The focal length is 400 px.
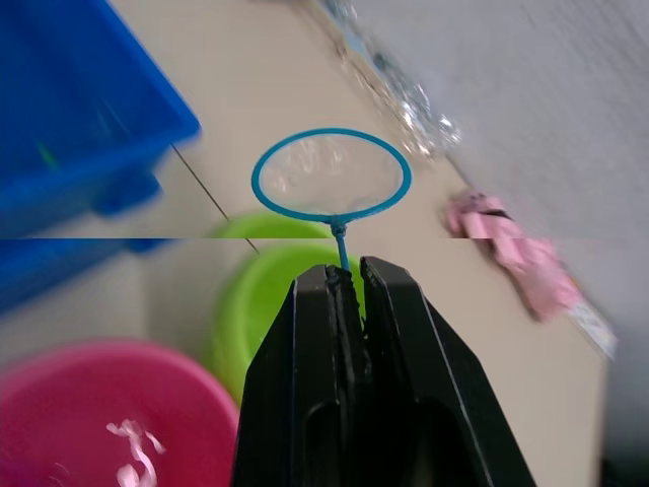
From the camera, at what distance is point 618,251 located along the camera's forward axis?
0.586 m

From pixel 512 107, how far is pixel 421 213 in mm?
223

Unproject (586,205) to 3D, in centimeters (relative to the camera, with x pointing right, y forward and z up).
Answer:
(38.3, 58.0, 5.5)

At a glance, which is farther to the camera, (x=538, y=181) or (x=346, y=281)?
(x=538, y=181)

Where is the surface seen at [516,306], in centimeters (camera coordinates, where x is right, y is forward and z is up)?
(25.7, 53.6, -8.7)

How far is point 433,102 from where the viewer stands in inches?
24.13

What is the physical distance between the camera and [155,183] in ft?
1.003

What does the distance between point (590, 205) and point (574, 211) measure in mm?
22

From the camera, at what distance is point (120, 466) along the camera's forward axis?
0.195 metres

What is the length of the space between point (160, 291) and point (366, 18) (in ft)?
1.793

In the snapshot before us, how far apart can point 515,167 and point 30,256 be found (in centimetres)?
61.5

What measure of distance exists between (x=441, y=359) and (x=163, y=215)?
0.278m

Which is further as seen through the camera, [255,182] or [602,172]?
[602,172]

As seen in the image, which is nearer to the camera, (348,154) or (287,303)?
(287,303)

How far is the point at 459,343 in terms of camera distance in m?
0.066

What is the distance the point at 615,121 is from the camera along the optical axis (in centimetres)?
51.8

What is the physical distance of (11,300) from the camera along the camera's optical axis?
7.91 inches

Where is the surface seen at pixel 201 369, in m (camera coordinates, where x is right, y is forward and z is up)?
(-0.062, 0.196, -0.063)

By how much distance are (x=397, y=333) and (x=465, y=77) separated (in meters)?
0.608

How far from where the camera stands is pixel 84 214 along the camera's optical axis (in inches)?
10.56

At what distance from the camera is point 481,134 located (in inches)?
23.91

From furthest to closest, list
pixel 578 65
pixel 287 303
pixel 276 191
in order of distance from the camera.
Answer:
pixel 578 65 → pixel 276 191 → pixel 287 303

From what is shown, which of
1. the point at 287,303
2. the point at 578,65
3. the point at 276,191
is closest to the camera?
the point at 287,303
